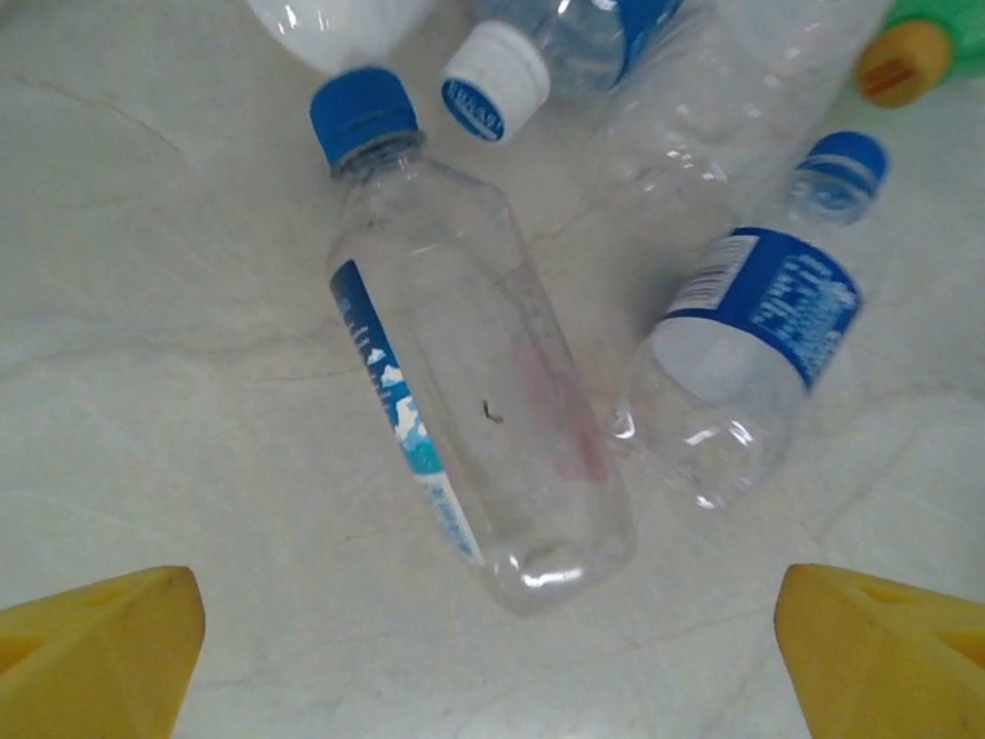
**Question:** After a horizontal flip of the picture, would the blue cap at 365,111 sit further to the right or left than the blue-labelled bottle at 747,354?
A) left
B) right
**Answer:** B

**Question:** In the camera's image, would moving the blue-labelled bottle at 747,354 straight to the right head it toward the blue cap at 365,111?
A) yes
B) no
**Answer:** B

